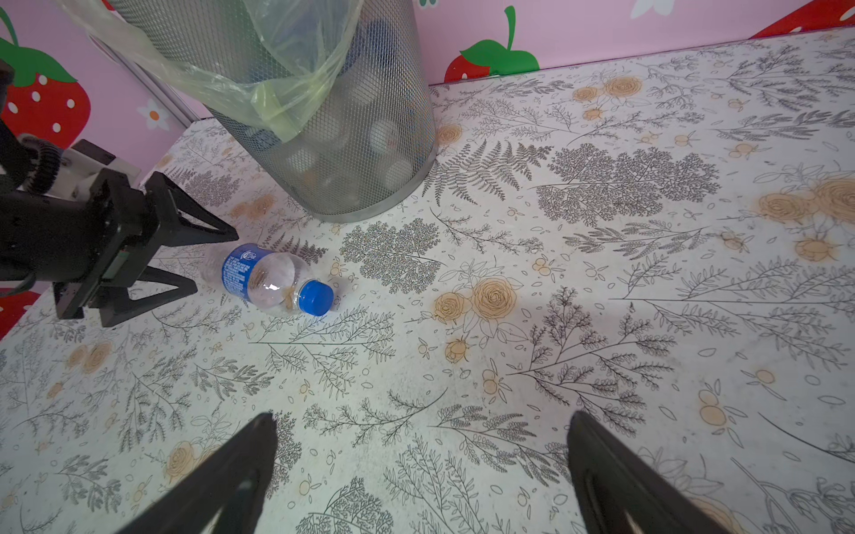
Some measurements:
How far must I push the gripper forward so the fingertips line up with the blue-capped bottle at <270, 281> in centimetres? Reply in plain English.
Approx. 19.4 centimetres.
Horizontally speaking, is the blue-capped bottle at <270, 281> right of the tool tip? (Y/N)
N
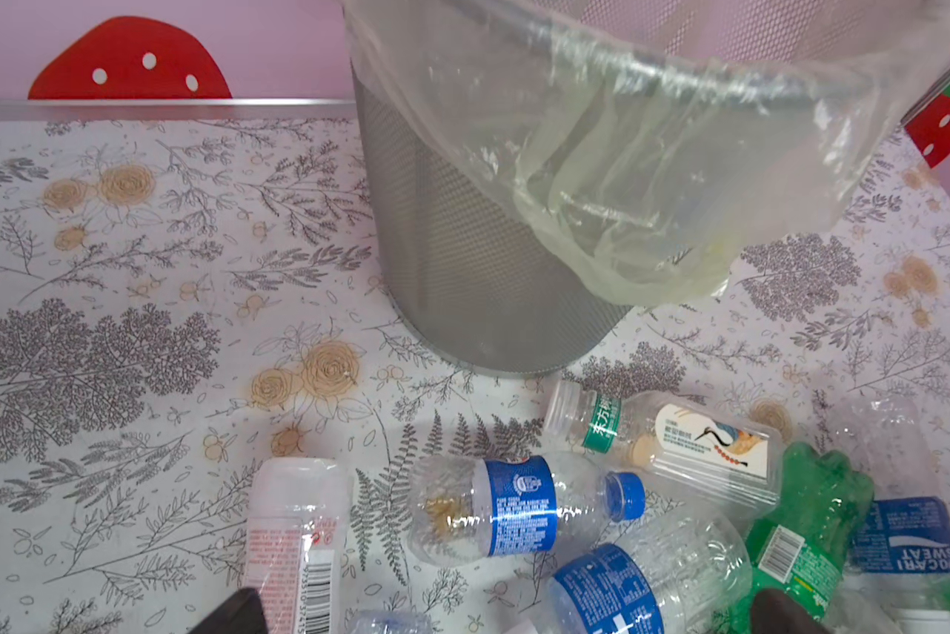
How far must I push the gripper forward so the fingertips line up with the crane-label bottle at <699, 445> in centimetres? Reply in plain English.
Approx. 20.8 centimetres.
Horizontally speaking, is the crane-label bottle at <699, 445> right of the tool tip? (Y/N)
Y
